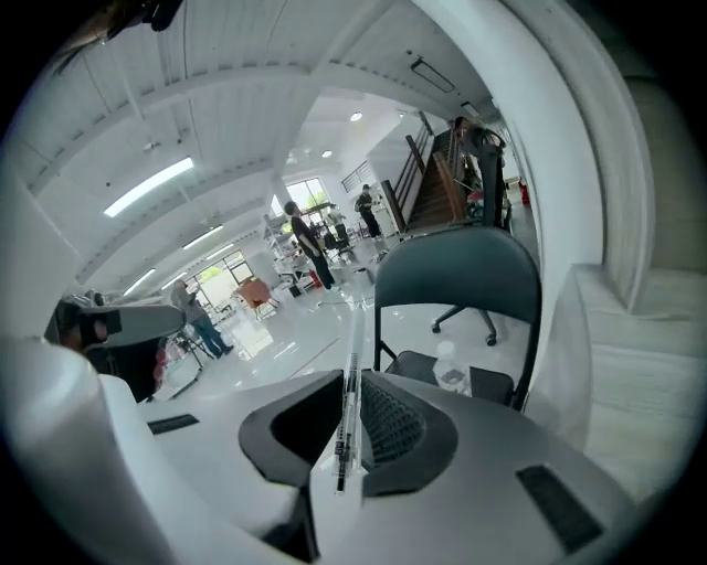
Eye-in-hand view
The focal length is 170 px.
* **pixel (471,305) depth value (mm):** 327
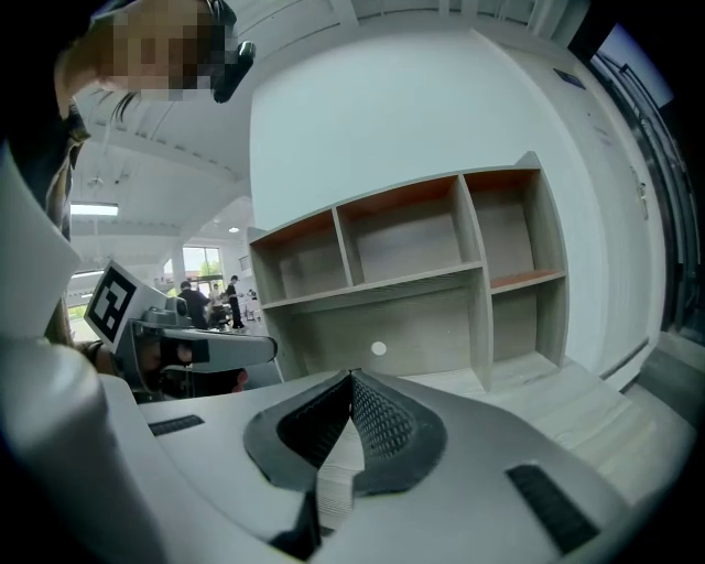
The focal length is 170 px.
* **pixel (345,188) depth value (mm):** 503
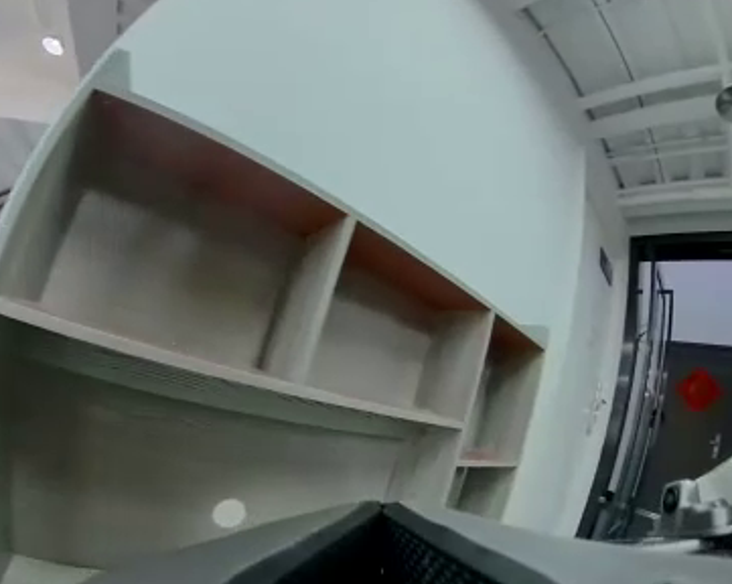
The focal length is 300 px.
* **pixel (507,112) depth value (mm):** 875
